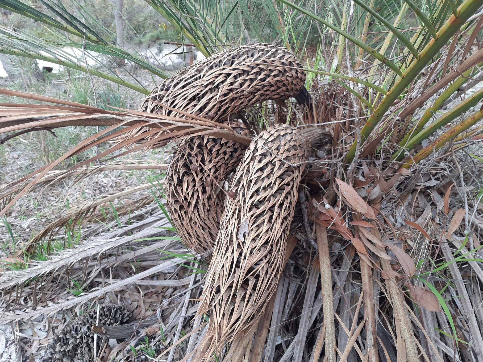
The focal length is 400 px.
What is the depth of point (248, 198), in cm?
70.2
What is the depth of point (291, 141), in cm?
74.6
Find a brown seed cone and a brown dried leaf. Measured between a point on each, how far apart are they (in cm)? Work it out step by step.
Brown seed cone: at (230, 82), depth ≈ 77.2 cm
Brown dried leaf: at (403, 259), depth ≈ 75.6 cm
Gap in the image plane ≈ 47.1 cm
Depth gap = 77.2 − 75.6 = 1.6 cm
Total distance = √(gap in the image plane² + depth gap²) = √(47.1² + 1.6²) = 47.1 cm
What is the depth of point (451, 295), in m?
0.858
